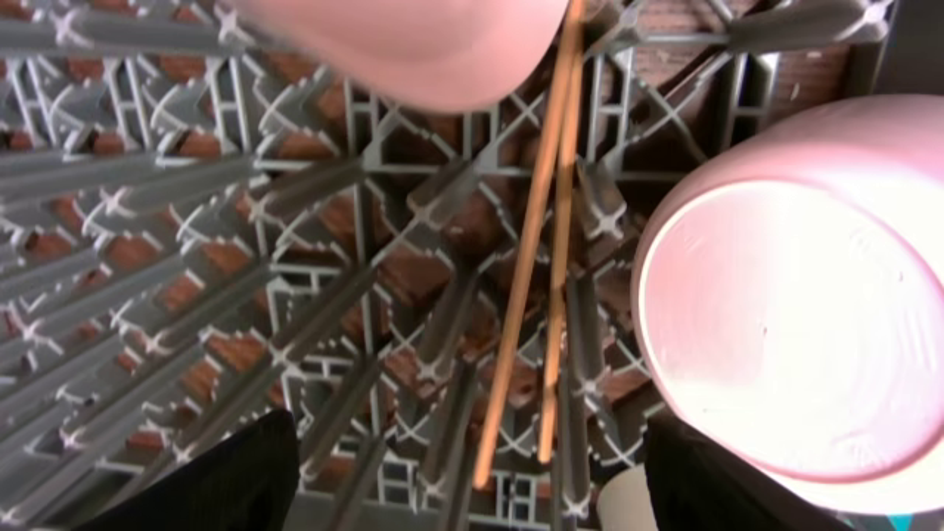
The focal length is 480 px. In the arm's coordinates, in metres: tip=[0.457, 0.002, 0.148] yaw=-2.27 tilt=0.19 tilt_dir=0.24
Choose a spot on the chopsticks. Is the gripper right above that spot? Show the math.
Chopsticks: pixel (525, 280)
Where the gripper would land: (514, 253)
Offset right in the picture ≈ 0.005 m
Offset up in the picture ≈ -0.011 m
Picture right, in the arm's axes = (cos(yaw), sin(yaw)) = (cos(-2.27), sin(-2.27)) = (-0.644, -0.765)
Picture up, in the arm's axes = (-sin(yaw), cos(yaw)) = (0.765, -0.644)
Move = offset right × picture right + offset up × picture up = 0.005 × (-0.644, -0.765) + (-0.011) × (0.765, -0.644) = (-0.012, 0.003) m
Goal = tip + move = (0.457, 0.002) + (-0.012, 0.003) = (0.445, 0.005) m
Distance to move = √((-0.012)² + 0.003²) = 0.012 m
Lined up (within 0.02 m)? 0.012 < 0.02, so yes
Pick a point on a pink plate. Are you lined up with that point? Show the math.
Pink plate: pixel (398, 36)
Where the gripper would land: (514, 253)
Offset right in the picture ≈ -0.017 m
Offset up in the picture ≈ 0.075 m
Picture right, in the arm's axes = (cos(yaw), sin(yaw)) = (cos(-2.27), sin(-2.27)) = (-0.644, -0.765)
Picture up, in the arm's axes = (-sin(yaw), cos(yaw)) = (0.765, -0.644)
Move = offset right × picture right + offset up × picture up = -0.017 × (-0.644, -0.765) + 0.075 × (0.765, -0.644) = (0.068, -0.035) m
Goal = tip + move = (0.457, 0.002) + (0.068, -0.035) = (0.525, -0.033) m
Distance to move = √(0.068² + (-0.035)²) = 0.076 m
Lined up (within 0.02 m)? 0.076 ≥ 0.02, so no
